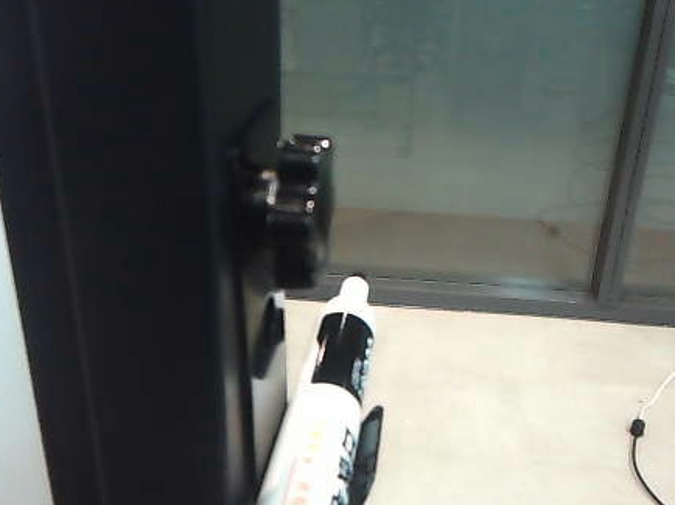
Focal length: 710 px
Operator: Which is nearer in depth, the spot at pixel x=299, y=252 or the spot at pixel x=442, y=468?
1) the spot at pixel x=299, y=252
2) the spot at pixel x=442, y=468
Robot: 1
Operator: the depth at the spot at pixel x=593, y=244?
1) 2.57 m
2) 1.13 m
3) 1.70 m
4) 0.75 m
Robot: 3
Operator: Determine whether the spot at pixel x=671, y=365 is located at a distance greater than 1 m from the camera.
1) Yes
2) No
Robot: 1
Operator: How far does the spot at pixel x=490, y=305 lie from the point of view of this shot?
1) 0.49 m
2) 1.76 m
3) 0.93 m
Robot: 2
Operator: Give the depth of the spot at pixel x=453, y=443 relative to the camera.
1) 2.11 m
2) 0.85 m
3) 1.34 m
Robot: 3
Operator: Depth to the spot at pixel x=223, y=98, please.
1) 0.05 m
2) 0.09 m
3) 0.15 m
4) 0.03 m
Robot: 2
